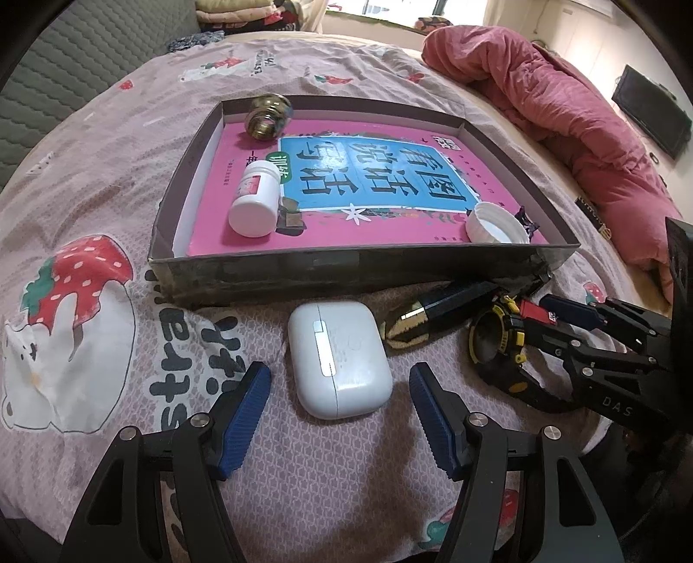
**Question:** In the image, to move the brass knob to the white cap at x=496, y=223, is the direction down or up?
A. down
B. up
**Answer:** A. down

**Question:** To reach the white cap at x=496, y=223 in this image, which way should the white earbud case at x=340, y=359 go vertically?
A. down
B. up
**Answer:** B. up

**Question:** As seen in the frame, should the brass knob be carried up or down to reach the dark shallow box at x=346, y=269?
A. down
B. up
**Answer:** A. down

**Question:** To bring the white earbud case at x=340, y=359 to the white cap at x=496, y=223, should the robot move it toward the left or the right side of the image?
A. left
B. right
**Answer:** B. right

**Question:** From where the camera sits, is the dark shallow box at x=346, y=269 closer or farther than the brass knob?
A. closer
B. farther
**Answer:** A. closer

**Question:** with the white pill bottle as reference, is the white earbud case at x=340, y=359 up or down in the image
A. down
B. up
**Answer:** A. down

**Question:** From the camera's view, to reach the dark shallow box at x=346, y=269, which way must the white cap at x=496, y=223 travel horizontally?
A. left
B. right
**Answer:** A. left

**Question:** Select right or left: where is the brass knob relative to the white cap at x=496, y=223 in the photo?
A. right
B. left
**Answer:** B. left

